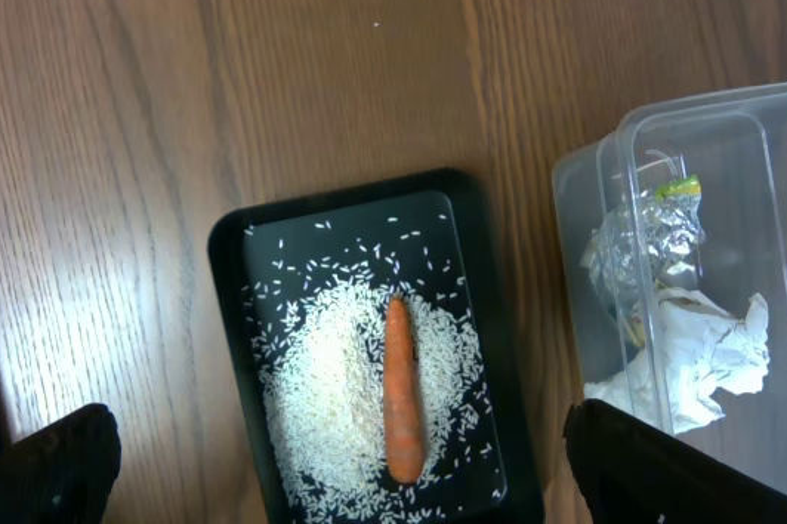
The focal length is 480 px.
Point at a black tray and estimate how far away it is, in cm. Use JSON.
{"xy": [230, 287], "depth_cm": 34.7}
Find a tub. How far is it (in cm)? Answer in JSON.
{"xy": [765, 154], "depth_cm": 32.0}
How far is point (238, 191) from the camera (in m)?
0.35
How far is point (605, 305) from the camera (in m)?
0.34
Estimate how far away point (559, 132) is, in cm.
37.3
